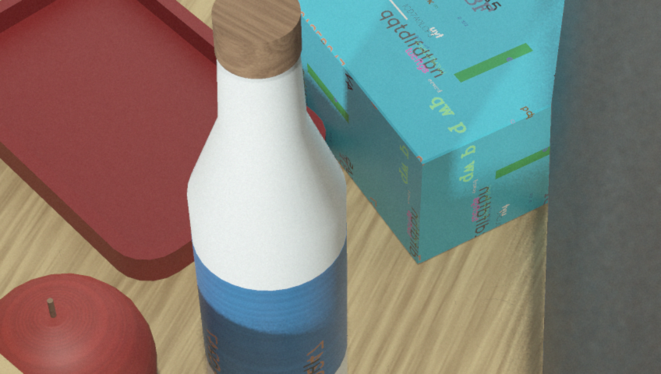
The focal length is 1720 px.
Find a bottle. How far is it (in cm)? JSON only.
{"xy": [267, 207], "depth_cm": 61.8}
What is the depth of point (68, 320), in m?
0.692
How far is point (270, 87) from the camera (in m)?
0.584
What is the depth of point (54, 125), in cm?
85.2
